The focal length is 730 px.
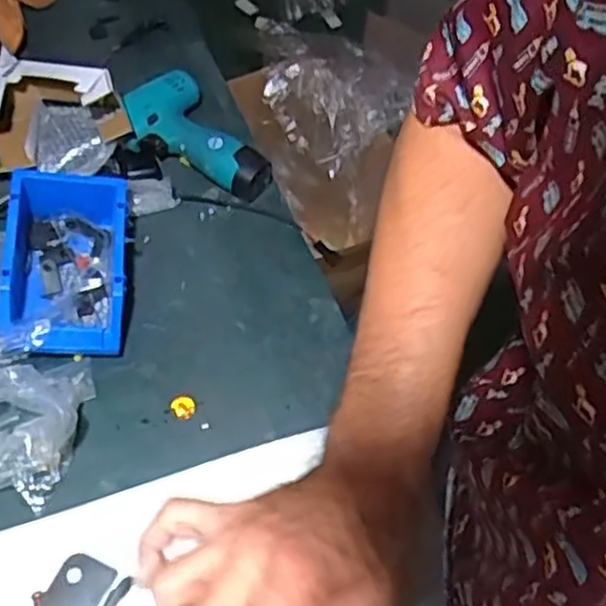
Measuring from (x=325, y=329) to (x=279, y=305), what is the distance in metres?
0.066

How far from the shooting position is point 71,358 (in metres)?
0.750

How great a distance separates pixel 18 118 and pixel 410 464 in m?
0.717

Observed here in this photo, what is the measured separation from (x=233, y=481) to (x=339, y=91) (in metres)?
0.983

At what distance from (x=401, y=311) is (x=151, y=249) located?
483 millimetres

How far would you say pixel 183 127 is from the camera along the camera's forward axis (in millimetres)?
859

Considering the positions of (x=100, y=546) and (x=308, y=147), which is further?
(x=308, y=147)

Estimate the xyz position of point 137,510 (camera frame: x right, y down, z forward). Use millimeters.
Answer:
(-151, 188, 663)

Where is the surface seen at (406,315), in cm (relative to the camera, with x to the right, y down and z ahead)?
(5.7, 0.7, 40.3)

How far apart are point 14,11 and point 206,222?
0.391 meters

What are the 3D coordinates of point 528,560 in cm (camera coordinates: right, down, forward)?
(10.1, 11.5, 32.6)

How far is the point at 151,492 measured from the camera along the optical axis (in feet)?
2.185

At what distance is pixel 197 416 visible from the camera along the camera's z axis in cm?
73.4

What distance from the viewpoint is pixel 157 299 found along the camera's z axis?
2.643 feet

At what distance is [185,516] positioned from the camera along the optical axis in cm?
37.4

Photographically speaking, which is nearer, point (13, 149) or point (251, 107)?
point (13, 149)

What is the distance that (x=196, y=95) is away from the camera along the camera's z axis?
0.902 m

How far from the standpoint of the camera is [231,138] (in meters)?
0.838

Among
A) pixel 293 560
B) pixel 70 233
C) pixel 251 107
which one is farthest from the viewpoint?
pixel 251 107

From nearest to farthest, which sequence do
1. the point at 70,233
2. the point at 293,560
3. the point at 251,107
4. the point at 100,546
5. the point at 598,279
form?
1. the point at 598,279
2. the point at 293,560
3. the point at 100,546
4. the point at 70,233
5. the point at 251,107

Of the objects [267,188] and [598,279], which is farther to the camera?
[267,188]

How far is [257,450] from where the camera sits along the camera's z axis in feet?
2.217

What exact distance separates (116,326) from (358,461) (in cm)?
42.9
